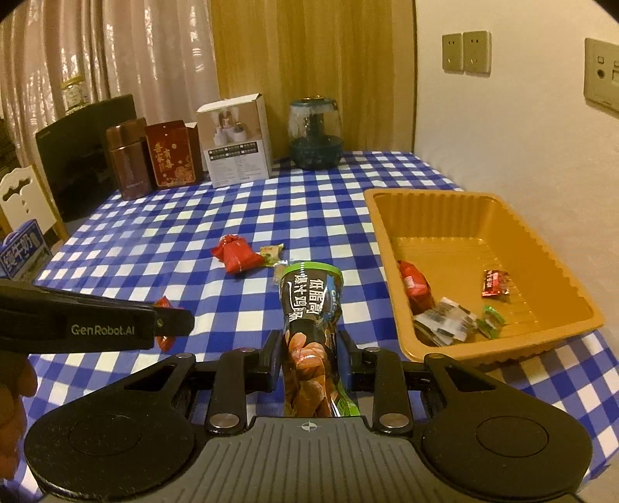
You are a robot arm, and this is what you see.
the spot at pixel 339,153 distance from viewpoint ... 637 mm
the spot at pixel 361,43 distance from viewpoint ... 553 mm
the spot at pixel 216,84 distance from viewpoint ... 1249 mm
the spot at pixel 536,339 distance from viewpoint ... 164 mm
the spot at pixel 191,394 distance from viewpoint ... 75 mm
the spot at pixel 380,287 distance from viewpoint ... 323 mm
